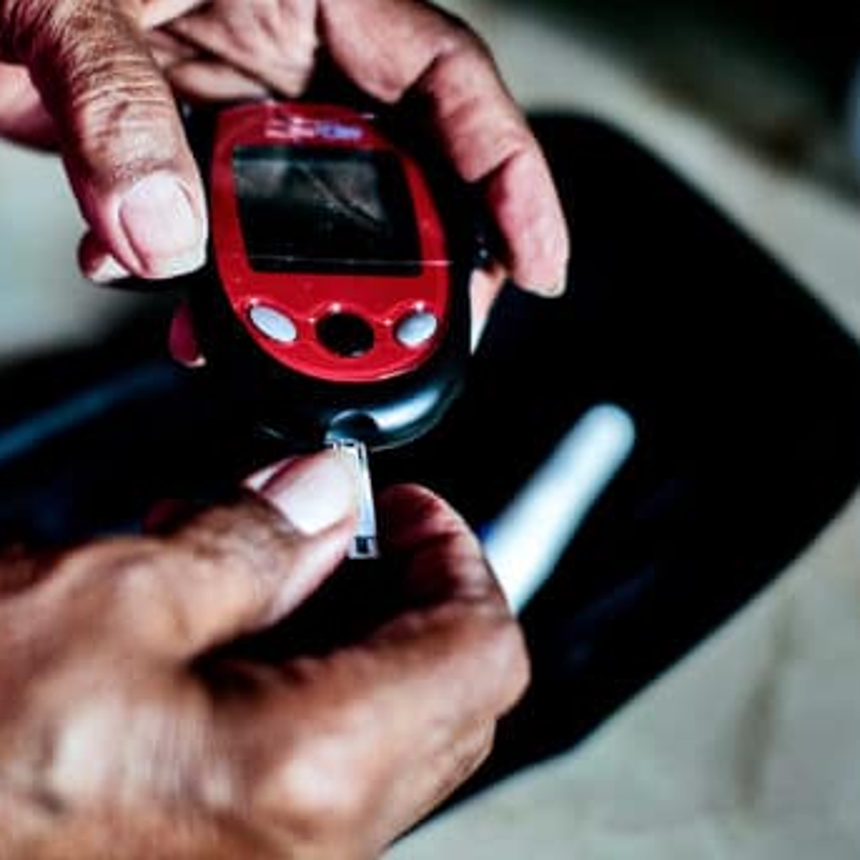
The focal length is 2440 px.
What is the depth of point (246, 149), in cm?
55.0
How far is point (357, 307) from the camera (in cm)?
52.2
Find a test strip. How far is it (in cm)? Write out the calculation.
Pixel: (362, 500)
Endpoints: (352, 440), (367, 560)
Span in pixels = sqrt((367 - 352)^2 + (560 - 440)^2) = 121 px
Physical span ≈ 2.3 cm
Depth = focal length * physical span / span in pixels = 2440 * 2.3 / 121 = 46.4 cm
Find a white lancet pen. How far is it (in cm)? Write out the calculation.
Pixel: (557, 502)
Endpoints: (500, 582), (620, 409)
Span in pixels = sqrt((620 - 500)^2 + (582 - 409)^2) = 211 px
Physical span ≈ 4.8 cm
Depth = focal length * physical span / span in pixels = 2440 * 4.8 / 211 = 55.5 cm
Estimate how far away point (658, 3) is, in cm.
78.6
